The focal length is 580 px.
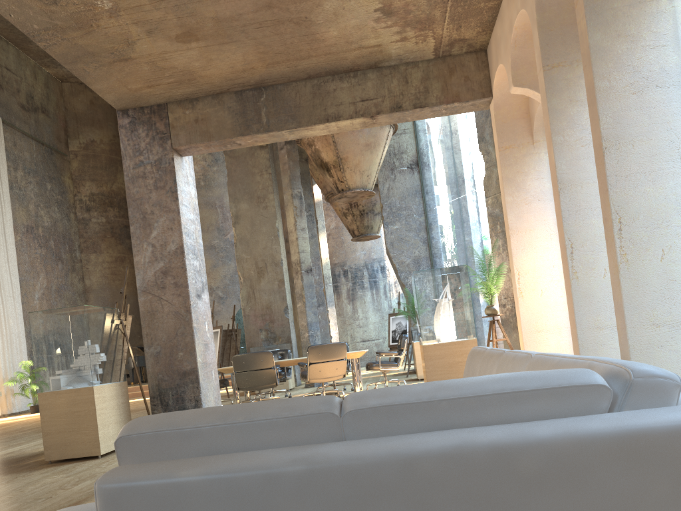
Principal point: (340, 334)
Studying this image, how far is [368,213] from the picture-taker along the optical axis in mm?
15466

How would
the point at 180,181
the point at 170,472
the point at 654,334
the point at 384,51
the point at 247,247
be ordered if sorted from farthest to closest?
the point at 247,247 > the point at 180,181 > the point at 384,51 > the point at 654,334 > the point at 170,472

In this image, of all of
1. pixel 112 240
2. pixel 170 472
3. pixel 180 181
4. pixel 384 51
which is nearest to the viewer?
pixel 170 472

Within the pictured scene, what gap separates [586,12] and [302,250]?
9.52 meters

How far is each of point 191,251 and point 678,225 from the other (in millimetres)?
5144

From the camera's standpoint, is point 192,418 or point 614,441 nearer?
point 614,441

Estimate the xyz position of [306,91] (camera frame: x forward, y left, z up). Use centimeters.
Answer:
(659, 39, 274)

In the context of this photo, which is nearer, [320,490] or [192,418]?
[320,490]

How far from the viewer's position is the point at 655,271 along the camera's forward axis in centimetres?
350

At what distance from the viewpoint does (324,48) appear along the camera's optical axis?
5.95 meters

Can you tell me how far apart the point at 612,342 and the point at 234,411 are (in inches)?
153

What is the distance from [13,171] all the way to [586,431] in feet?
66.7

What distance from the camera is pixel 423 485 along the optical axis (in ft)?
3.72

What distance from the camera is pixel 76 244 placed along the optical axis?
68.5 feet

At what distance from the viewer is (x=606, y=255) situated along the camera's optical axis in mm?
4464

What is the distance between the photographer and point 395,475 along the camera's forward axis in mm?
1139

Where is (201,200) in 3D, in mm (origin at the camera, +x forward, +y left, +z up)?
(20621, 4916, 4724)

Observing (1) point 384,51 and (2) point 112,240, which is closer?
(1) point 384,51

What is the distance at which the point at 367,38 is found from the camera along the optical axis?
586cm

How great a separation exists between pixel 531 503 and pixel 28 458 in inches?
263

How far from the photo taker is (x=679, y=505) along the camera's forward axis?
1.09 m

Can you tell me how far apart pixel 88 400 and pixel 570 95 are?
5.14 meters

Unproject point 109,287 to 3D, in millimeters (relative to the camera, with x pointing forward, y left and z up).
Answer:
(21531, 8514, 1748)
